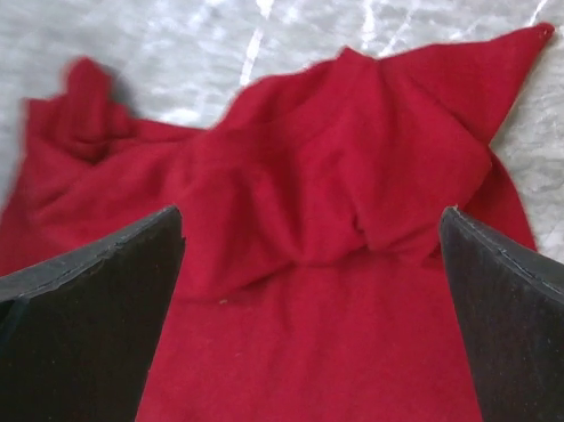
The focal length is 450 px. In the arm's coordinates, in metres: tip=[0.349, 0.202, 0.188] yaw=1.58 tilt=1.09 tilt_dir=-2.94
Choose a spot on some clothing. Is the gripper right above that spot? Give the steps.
Clothing: at (311, 329)
Where the gripper would land: (390, 232)
Gap right in the picture ≈ -0.069 m
Gap up in the picture ≈ -0.065 m
Picture right, in the arm's axes = (cos(yaw), sin(yaw)) = (cos(1.58), sin(1.58)) = (-0.009, 1.000)
Picture up, in the arm's axes = (-sin(yaw), cos(yaw)) = (-1.000, -0.009)
Move = gap right × picture right + gap up × picture up = -0.069 × (-0.009, 1.000) + (-0.065) × (-1.000, -0.009) = (0.066, -0.068) m
New position = tip + move = (0.349, 0.202) + (0.066, -0.068) = (0.415, 0.134) m
Distance to move = √(0.066² + (-0.068)²) = 0.095 m
Lined up (within 0.02 m)? 0.095 ≥ 0.02, so no
